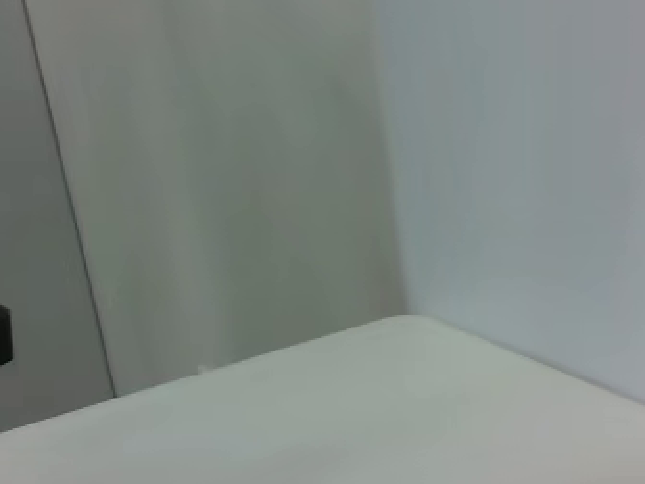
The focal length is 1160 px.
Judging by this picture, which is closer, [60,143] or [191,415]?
[191,415]

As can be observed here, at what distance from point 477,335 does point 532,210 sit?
130mm

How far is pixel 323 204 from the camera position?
1.29 m

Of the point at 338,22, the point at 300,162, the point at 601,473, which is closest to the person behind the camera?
the point at 601,473

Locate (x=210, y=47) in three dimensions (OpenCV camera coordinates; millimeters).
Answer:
(-140, -242, 1452)

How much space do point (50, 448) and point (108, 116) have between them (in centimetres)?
113.3

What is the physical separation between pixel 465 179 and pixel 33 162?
1.37 metres

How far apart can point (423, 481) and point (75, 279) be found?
1540 millimetres

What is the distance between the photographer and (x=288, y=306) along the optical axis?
143.7 centimetres

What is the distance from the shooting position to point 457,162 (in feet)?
2.70

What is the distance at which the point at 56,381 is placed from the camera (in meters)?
2.12

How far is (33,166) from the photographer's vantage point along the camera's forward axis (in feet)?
6.69

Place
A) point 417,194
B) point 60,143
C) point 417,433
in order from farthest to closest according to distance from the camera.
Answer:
point 60,143
point 417,194
point 417,433

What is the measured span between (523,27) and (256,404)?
299 millimetres

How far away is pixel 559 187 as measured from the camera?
72.7cm

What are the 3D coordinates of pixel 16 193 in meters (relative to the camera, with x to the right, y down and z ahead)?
(-0.541, -0.087, 2.034)

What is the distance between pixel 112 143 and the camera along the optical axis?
1850mm

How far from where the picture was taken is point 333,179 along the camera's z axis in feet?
4.14

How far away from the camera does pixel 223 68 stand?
4.683 feet

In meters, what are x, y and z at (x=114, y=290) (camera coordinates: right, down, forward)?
(-0.368, 0.086, 2.035)

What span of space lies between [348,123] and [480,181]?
42.3 cm

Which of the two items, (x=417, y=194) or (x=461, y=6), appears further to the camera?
(x=417, y=194)

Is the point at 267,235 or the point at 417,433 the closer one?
the point at 417,433
